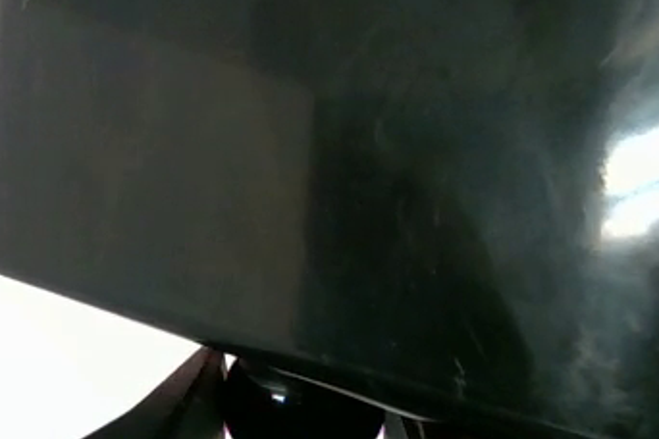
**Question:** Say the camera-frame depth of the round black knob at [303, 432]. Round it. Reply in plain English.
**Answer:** As far as I can tell, the round black knob at [303, 432] is 5 inches from the camera.

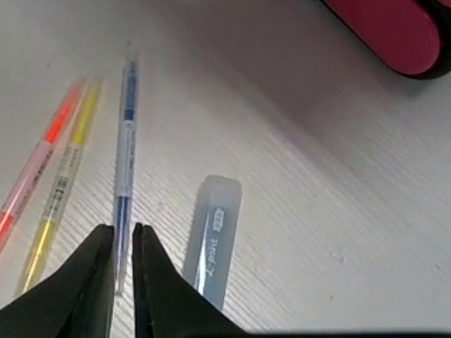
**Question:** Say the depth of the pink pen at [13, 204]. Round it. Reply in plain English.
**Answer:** As far as I can tell, the pink pen at [13, 204] is 12 inches from the camera.

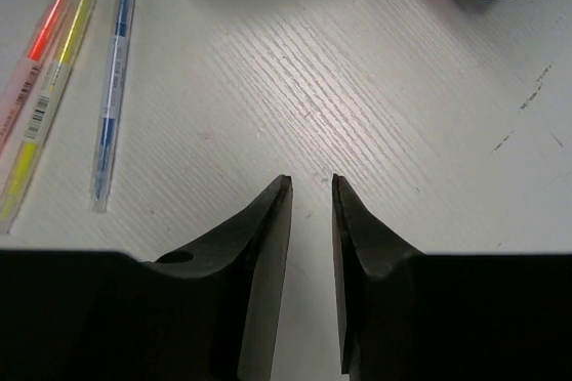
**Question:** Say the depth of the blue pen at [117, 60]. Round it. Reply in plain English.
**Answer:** As far as I can tell, the blue pen at [117, 60] is 9 inches from the camera.

